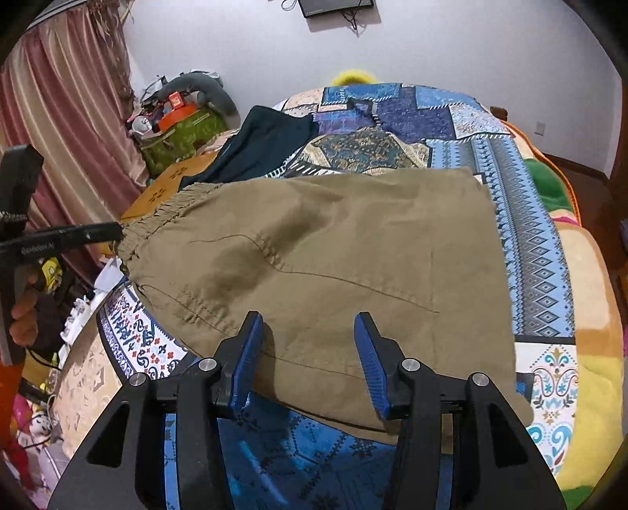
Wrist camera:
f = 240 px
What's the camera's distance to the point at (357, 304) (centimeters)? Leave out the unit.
14.9
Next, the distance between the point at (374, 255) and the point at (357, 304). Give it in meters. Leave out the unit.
0.051
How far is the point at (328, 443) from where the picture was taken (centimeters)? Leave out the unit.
9.5
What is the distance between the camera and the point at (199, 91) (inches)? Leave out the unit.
48.6
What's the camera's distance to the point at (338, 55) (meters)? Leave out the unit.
1.029
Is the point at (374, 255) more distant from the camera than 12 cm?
Yes.
